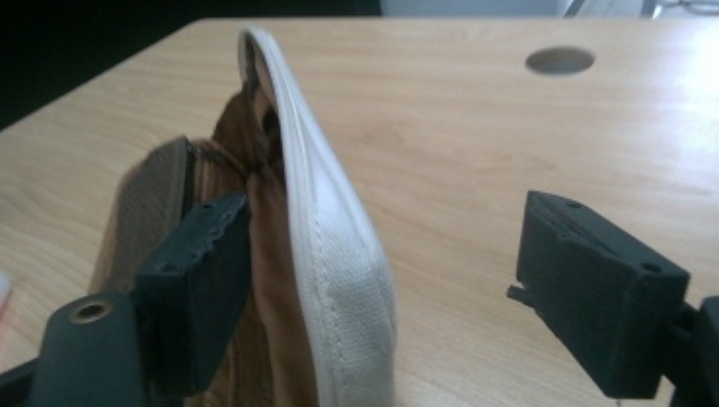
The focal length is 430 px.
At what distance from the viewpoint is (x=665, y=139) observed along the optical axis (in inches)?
9.75

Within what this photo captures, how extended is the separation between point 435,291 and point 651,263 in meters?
0.140

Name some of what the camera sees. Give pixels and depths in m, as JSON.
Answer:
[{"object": "pencil case", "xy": [326, 244], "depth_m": 0.097}]

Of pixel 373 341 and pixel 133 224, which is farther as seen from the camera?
pixel 133 224

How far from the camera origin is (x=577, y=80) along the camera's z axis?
31.0cm

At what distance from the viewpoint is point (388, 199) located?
0.847 feet

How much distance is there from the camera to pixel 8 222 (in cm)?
33.1

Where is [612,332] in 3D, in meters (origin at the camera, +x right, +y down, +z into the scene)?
(0.042, 0.021, 0.071)

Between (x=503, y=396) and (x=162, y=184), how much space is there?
184mm

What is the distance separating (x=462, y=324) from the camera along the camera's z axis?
0.618 feet

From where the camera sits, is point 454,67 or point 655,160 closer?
point 655,160

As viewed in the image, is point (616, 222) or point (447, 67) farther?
point (447, 67)

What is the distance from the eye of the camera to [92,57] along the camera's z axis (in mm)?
737

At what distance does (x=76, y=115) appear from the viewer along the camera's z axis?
47.3 centimetres

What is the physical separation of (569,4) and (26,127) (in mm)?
1884

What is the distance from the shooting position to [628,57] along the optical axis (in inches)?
12.64

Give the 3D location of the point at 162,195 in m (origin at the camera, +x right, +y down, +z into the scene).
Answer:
(-0.097, -0.004, 0.206)

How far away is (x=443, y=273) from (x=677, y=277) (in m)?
0.147
